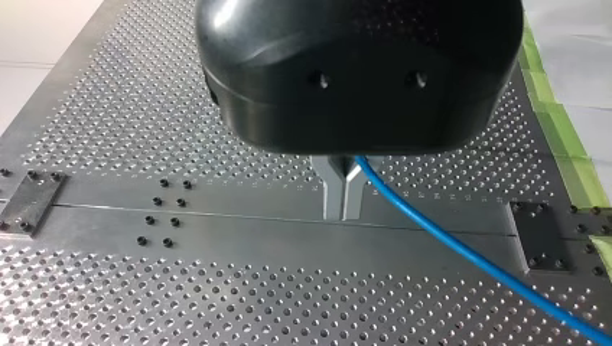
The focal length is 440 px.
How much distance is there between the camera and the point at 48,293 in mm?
473

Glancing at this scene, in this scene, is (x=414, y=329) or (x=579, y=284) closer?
(x=414, y=329)

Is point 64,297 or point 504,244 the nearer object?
point 64,297

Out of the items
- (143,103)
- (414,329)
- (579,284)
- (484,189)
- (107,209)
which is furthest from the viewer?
(143,103)

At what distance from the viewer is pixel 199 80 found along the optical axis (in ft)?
2.376

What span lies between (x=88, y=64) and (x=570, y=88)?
0.811 meters

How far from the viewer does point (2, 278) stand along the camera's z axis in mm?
481

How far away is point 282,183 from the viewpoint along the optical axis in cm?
58.2

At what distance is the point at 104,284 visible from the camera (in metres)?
0.483

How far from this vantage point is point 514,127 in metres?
0.665

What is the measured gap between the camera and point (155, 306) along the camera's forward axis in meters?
0.471

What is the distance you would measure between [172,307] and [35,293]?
0.150 m

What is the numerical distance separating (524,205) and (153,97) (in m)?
0.561

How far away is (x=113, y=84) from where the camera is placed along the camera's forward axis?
28.00 inches

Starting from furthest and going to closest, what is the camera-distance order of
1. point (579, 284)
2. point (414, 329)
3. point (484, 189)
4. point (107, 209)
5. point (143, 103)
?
point (143, 103) → point (484, 189) → point (107, 209) → point (579, 284) → point (414, 329)

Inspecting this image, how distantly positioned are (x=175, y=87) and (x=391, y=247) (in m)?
0.434

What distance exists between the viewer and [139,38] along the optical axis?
0.798 meters

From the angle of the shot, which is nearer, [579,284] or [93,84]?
[579,284]

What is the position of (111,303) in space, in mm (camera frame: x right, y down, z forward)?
(-211, 124, 466)

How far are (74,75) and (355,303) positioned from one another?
58.9 cm

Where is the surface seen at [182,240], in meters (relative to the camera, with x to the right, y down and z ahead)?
(-0.152, 0.063, 0.521)

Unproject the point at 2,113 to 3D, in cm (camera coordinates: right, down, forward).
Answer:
(-47.5, -11.3, 67.5)

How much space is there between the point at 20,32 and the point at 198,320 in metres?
0.714
